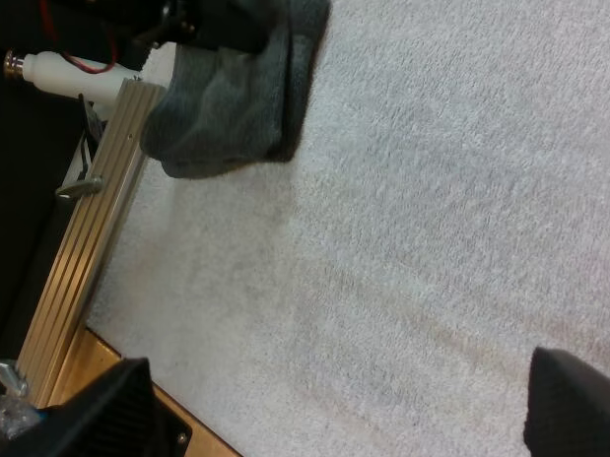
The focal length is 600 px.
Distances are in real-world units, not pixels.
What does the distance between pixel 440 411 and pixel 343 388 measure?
0.073m

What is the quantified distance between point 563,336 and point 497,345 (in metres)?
0.037

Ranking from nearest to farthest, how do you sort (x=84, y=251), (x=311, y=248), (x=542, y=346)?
(x=542, y=346), (x=311, y=248), (x=84, y=251)

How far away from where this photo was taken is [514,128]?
367 mm

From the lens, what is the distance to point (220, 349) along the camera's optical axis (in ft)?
1.613

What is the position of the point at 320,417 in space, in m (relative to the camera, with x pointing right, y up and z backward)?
(0.011, -0.129, -0.410)

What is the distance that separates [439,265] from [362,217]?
2.89 inches

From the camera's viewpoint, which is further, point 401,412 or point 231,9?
point 231,9

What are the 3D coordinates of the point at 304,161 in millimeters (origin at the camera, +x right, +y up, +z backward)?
(-1, 54, -480)

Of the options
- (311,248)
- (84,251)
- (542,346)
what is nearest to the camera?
(542,346)

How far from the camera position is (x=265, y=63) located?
48.3cm

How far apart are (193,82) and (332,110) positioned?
14.7 cm

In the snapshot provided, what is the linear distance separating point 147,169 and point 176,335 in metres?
0.201

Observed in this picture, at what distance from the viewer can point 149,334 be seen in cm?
56.1

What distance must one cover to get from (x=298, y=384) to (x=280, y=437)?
0.131ft

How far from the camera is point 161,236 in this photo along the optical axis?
0.585m

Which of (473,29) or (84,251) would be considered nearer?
(473,29)

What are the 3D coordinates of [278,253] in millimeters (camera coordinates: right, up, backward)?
(-21, -20, -473)

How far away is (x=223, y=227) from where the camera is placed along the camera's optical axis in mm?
527

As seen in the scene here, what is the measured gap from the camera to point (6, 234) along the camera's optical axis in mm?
778

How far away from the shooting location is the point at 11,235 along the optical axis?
78.1cm

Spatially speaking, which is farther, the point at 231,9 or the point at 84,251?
the point at 84,251

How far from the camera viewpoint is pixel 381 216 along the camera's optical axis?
0.416 meters
